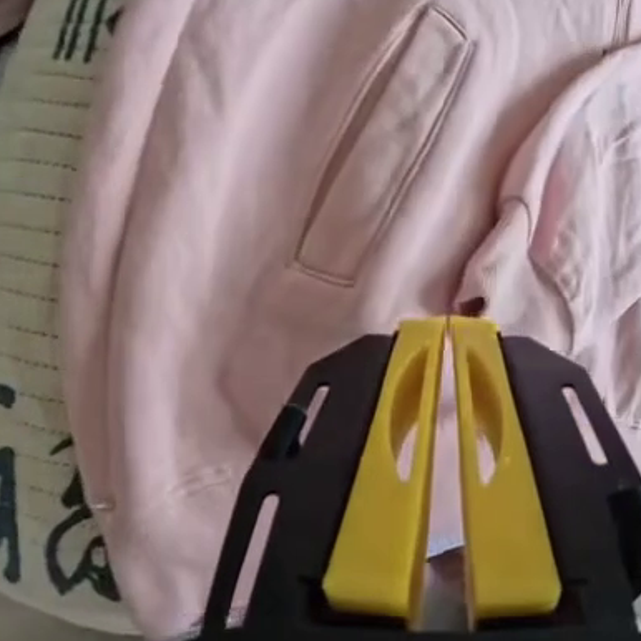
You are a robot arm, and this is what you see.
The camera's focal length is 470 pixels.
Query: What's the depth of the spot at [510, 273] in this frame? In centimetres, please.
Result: 28.0
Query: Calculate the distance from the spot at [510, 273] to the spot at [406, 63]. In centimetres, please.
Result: 14.5
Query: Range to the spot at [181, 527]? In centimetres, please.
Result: 20.9
